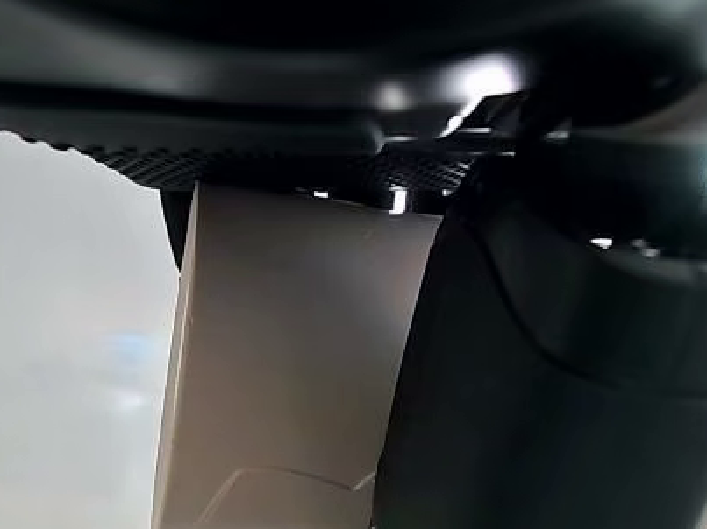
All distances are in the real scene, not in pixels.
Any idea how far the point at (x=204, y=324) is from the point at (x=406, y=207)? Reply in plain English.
That's roughly 4.3 cm.
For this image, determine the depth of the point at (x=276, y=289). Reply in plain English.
8.5 cm or so.
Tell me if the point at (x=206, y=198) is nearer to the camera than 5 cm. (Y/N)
N
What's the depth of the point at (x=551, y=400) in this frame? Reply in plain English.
Its depth is about 5.4 cm.
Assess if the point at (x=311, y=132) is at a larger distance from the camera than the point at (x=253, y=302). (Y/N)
N
